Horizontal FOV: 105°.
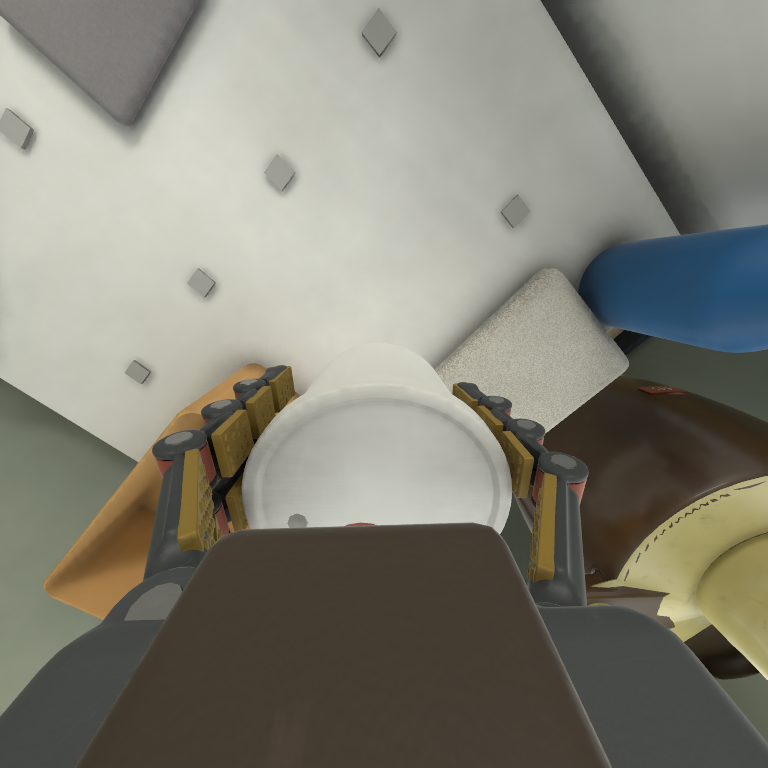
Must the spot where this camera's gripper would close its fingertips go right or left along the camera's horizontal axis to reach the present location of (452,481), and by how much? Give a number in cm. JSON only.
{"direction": "right", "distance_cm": 3.0}

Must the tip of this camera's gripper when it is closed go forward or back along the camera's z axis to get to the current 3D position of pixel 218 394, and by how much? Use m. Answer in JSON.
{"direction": "forward", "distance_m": 0.132}

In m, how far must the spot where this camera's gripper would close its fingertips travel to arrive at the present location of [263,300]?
0.284

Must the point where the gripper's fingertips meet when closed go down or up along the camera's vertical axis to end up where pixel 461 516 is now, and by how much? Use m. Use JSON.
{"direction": "down", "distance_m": 0.040}

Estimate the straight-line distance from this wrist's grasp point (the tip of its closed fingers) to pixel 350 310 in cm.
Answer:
24.5

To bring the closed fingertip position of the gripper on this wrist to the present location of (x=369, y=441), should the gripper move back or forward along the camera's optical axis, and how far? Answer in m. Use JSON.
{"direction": "back", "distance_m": 0.063}

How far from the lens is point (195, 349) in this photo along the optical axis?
39.8 centimetres

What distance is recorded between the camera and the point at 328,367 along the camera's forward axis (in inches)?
6.30

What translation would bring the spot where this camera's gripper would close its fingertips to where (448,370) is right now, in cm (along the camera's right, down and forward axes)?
(8.6, -3.0, 21.0)

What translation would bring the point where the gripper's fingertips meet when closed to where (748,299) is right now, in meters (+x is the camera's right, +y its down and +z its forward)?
(0.267, -0.074, 0.045)

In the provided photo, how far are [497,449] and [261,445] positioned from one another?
8.3 cm

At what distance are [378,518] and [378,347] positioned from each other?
90 mm

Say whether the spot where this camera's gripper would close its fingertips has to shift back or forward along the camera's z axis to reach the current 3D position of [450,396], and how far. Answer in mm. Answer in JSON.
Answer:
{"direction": "back", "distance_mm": 66}

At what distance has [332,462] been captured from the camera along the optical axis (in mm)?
108

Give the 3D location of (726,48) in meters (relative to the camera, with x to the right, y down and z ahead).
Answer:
(0.279, -0.273, 0.240)

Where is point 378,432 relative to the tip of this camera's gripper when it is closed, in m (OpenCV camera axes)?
(0.002, 0.004, -0.064)

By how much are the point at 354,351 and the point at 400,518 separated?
90 mm

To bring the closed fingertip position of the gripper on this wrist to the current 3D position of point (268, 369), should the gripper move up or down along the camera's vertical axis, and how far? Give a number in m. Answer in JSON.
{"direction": "up", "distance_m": 0.021}

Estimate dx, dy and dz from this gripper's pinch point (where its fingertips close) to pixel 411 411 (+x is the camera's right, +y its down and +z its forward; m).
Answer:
(0.013, -0.004, -0.067)

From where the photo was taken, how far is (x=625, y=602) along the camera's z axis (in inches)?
14.58
